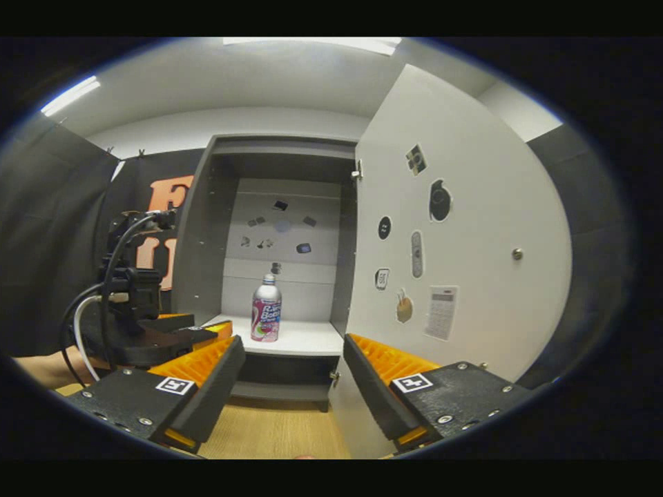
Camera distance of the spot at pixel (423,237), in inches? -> 9.2 in
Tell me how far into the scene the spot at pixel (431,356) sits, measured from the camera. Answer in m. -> 0.172 m
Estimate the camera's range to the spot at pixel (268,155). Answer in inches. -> 21.6 in
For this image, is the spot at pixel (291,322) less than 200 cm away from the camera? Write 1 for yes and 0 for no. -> 1
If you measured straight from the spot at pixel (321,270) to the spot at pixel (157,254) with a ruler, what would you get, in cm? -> 82.1 cm
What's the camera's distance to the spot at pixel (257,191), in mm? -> 792 mm
